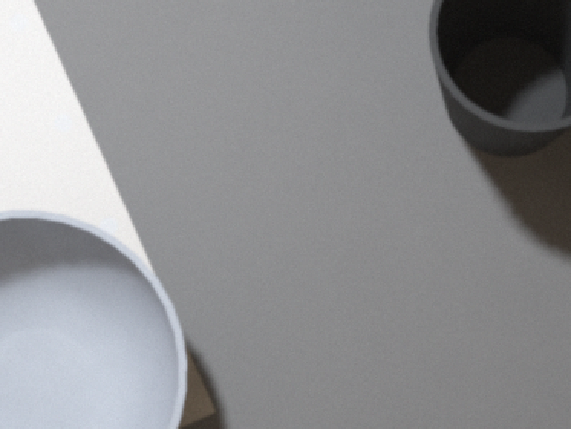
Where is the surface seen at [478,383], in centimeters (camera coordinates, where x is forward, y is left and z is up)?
(73.3, -7.8, -6.8)

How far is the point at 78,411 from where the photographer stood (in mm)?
729

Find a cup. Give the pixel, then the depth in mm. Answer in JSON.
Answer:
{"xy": [527, 42], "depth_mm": 760}

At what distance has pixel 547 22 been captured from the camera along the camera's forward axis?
0.739 m

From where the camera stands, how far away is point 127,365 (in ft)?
2.391

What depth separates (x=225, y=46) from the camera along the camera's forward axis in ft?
2.513

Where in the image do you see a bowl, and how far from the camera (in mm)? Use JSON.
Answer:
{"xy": [19, 377], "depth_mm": 732}

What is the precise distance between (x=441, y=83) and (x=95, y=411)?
0.192 m

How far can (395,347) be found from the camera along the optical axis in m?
0.737

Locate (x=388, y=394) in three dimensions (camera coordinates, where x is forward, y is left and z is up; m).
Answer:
(0.733, -0.041, -0.073)

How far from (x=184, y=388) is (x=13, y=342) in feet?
0.295

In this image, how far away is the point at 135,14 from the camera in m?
0.770

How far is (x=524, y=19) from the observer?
743 mm

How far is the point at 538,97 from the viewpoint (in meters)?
0.754

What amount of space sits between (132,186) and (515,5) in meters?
0.173
